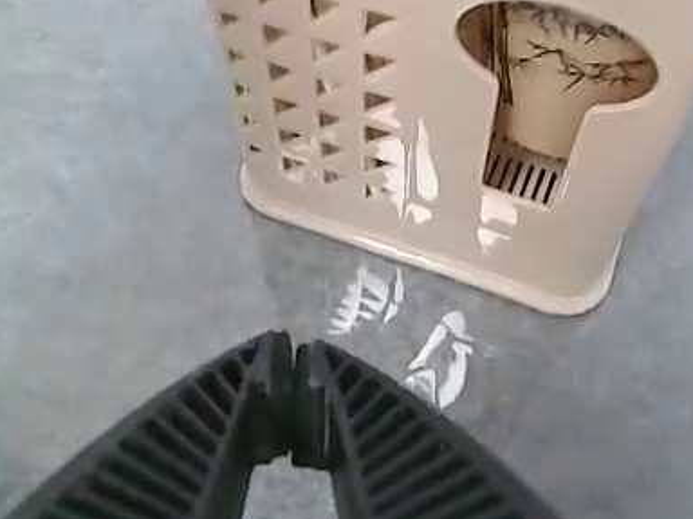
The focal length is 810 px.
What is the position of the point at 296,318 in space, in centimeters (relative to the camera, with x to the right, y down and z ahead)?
(-1.8, 2.1, 29.4)

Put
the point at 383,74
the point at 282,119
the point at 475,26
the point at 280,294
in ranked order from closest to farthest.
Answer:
the point at 475,26 → the point at 383,74 → the point at 282,119 → the point at 280,294

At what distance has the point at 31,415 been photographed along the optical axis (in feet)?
0.91

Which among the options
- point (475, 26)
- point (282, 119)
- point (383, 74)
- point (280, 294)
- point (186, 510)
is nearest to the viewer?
point (186, 510)

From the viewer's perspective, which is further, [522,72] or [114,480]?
[522,72]

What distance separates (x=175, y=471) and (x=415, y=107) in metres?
0.16

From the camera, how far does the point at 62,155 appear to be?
333 millimetres

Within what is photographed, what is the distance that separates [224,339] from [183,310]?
0.02 metres

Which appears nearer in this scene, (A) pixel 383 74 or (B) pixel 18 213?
(A) pixel 383 74

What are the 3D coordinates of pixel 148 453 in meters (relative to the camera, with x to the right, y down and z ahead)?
(-0.024, 0.023, 0.099)

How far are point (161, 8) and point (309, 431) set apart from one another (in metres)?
0.30

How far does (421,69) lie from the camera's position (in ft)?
0.72

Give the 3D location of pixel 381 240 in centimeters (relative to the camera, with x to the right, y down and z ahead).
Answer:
(1.3, -0.7, 30.8)

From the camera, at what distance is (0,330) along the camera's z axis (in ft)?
0.96

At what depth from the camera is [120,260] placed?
1.009 ft

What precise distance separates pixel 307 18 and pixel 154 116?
0.14 meters

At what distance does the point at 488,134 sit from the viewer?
0.23 metres

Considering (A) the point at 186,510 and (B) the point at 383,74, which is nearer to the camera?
(A) the point at 186,510

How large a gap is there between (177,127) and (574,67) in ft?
0.62

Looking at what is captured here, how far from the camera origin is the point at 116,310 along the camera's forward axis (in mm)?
297

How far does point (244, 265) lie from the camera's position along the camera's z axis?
0.30 m

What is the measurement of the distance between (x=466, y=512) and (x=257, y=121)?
204 millimetres

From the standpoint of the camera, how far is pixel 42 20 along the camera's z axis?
37.3 centimetres
